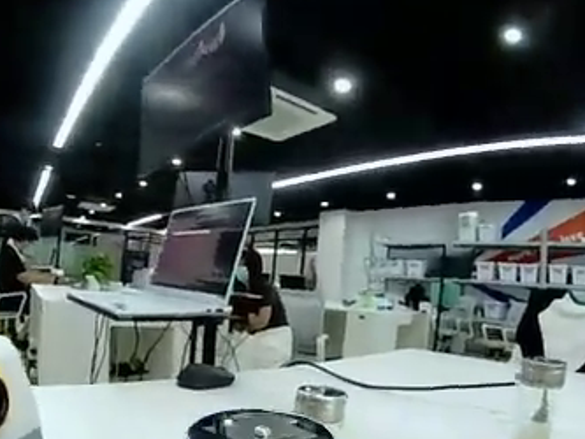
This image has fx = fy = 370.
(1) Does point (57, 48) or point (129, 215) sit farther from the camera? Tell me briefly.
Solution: That would be point (129, 215).
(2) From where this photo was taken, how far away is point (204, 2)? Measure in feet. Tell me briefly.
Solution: Depth: 7.8ft.
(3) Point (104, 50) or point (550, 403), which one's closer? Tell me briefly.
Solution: It looks like point (550, 403) is nearer.
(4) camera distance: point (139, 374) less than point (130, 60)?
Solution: Yes
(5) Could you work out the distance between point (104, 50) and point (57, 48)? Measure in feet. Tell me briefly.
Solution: Around 2.9ft.
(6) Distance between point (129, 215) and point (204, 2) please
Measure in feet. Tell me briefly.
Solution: They're about 12.8ft apart.
